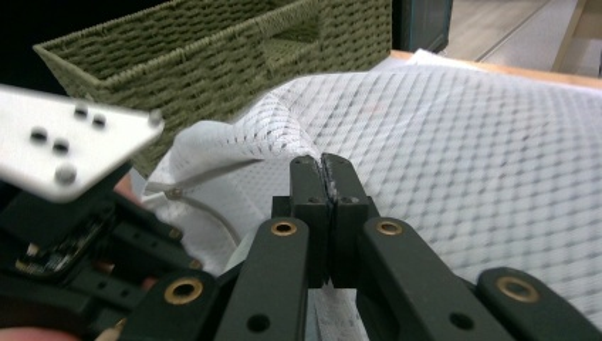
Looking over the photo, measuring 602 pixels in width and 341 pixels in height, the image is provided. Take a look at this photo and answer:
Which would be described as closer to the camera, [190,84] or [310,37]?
[190,84]

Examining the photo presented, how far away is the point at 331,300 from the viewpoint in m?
0.09

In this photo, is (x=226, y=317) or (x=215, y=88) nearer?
(x=226, y=317)

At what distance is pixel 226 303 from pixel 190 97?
0.23 m

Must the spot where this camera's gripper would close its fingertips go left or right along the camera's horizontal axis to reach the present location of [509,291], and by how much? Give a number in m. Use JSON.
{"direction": "right", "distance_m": 0.030}

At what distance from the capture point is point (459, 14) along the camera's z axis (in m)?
2.23

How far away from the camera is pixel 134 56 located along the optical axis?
0.44 metres

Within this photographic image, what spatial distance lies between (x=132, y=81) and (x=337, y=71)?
234 millimetres

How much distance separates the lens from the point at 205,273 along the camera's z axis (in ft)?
0.20

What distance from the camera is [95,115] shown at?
0.404 ft

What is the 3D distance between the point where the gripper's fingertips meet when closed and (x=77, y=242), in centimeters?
10.8

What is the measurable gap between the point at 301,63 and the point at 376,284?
0.991 ft

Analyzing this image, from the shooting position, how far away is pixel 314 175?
0.10 metres

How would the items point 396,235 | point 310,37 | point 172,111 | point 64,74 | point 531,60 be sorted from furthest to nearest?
point 531,60 → point 310,37 → point 64,74 → point 172,111 → point 396,235

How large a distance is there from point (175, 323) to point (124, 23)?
0.48 meters

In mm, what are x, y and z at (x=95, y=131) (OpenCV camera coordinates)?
(-80, -16, 119)

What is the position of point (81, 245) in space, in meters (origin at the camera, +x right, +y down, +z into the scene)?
(-0.094, 0.032, 0.132)

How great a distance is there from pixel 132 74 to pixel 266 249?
0.713 ft

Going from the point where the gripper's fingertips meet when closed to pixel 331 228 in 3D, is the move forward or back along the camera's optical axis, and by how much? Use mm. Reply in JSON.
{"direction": "back", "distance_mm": 26}

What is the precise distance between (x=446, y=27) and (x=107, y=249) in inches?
80.79

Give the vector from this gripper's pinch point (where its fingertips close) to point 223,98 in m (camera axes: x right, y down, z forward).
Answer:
(-0.080, -0.076, 0.174)

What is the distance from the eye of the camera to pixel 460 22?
2.12 meters

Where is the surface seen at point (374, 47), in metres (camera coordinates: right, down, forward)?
(0.100, -0.165, 0.411)

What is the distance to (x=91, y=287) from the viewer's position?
0.13 m

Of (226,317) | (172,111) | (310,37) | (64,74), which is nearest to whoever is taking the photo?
(226,317)

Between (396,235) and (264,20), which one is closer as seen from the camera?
(396,235)

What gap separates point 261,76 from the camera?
1.003 ft
